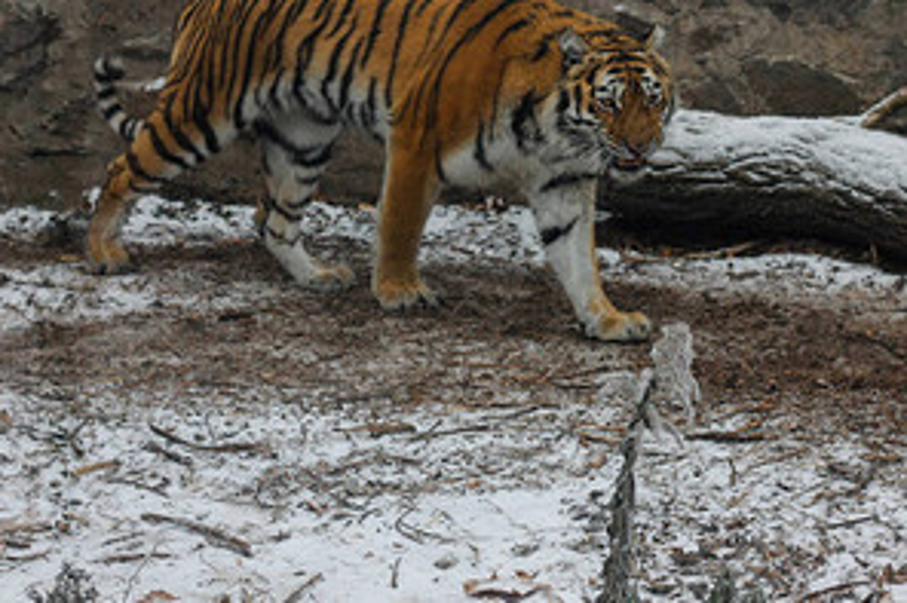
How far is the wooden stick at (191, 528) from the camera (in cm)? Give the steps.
Opposite edges: (142, 515), (253, 553)
Real size ≈ 24.8 cm
Size in pixels = √((253 - 142)² + (553 - 515)²) = 117 px
Focal length ≈ 3400 px
Distance from the camera = focal length · real size / size in pixels = 3400 · 24.8 / 117 = 720.7 cm
